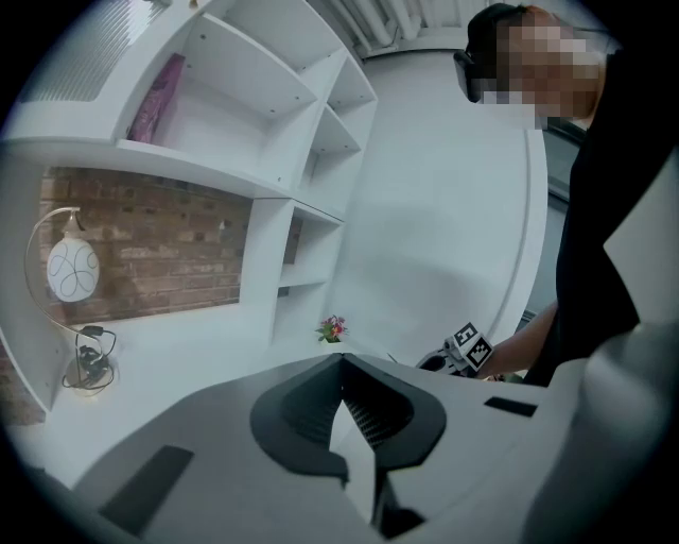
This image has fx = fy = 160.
Camera-to-spot at <294, 145> range? Reply in plain English.
Looks like 39.8 centimetres.
What depth does the camera see the spot at <446, 334> at? Reply in plain English.
Looks like 62.2 centimetres.
How far off is the spot at <305, 306> from whoever took this picture? Reply in plain English.
Looks like 78.5 centimetres.
Tell me how far into the scene the spot at <197, 198> sits, measured from the camera. Reply in plain English.
The depth is 43.2 centimetres.
